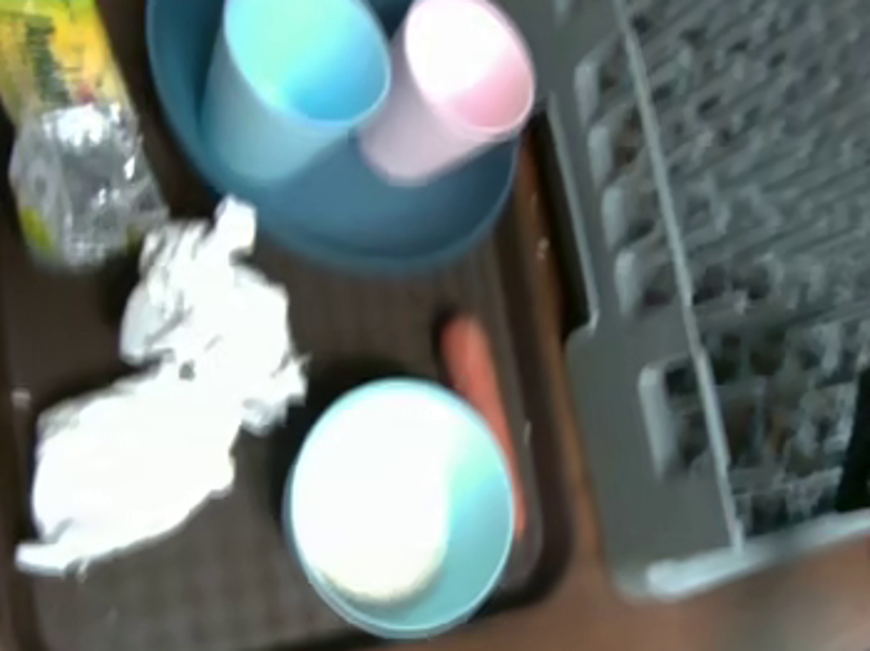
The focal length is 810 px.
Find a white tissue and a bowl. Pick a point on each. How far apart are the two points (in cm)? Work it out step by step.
White tissue: pixel (137, 438), depth ≈ 34.2 cm
Bowl: pixel (398, 418), depth ≈ 41.0 cm
Gap in the image plane ≈ 10.5 cm
Depth gap = 41.0 - 34.2 = 6.8 cm
Distance = √(gap in the image plane² + depth gap²) = √(10.5² + 6.8²) = 12.5 cm
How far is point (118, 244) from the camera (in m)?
0.37
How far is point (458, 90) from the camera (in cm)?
42.5
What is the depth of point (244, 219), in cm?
34.2
